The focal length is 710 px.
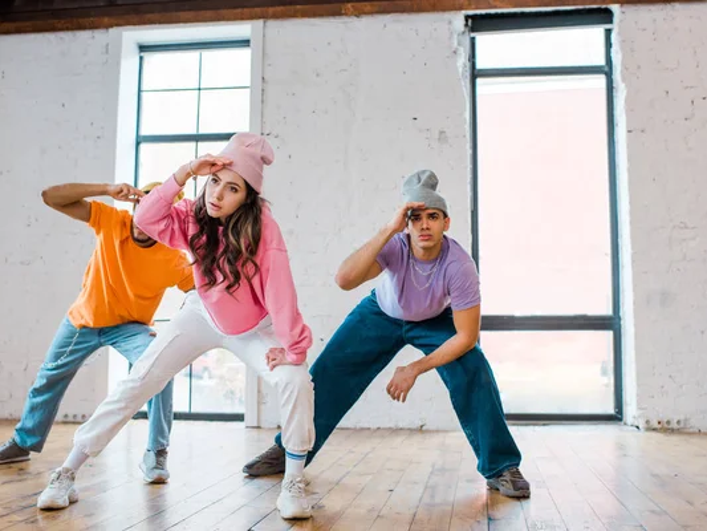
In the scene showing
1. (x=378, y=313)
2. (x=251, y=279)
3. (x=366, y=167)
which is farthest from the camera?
(x=366, y=167)

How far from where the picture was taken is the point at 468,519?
2323 millimetres

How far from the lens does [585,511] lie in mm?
2441

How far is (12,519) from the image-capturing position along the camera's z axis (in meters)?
2.24

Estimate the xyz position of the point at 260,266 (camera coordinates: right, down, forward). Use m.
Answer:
(-0.31, 0.00, 2.37)

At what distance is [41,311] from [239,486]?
2962 millimetres

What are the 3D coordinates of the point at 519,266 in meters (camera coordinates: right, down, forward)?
(1.18, 0.00, 5.07)

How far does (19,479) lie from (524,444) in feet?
8.53

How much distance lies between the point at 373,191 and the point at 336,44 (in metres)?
1.09

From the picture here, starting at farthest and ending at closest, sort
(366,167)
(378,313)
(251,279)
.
(366,167)
(378,313)
(251,279)

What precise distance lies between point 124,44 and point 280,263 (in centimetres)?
367

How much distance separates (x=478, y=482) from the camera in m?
2.95

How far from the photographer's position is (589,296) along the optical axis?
16.4 ft

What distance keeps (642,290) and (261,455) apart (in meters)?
2.88

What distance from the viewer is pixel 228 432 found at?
178 inches

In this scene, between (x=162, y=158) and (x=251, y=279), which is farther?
(x=162, y=158)

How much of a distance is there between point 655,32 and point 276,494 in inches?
158

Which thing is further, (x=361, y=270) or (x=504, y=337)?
(x=504, y=337)

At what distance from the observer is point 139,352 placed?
9.91 ft

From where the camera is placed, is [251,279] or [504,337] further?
[504,337]

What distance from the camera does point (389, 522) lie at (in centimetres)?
228

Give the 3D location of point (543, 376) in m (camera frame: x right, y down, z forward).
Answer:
(1.32, 0.77, 4.97)

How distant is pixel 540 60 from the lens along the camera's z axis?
5.18 m
